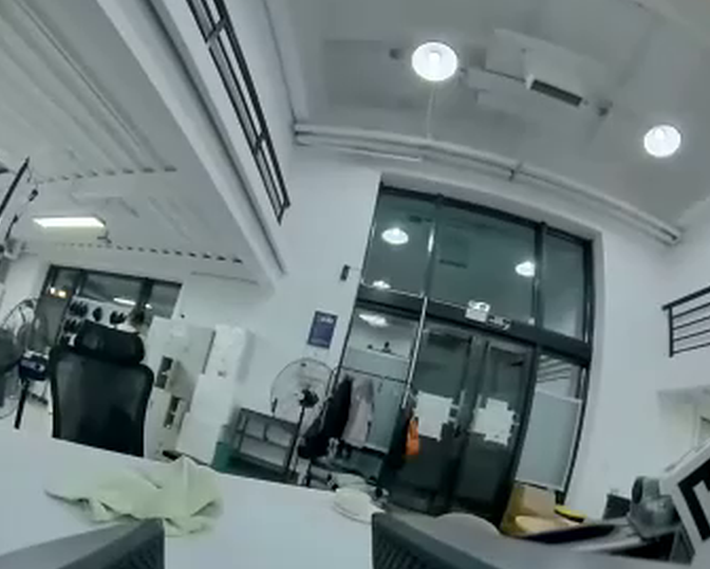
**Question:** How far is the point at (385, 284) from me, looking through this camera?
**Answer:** About 4.31 metres.

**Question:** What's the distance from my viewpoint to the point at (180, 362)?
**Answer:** The point at (180, 362) sits about 3.15 metres away.

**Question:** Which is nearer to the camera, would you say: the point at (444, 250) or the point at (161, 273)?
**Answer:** It's the point at (161, 273).

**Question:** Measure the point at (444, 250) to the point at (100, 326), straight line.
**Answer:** Somewhere around 4.26 metres.

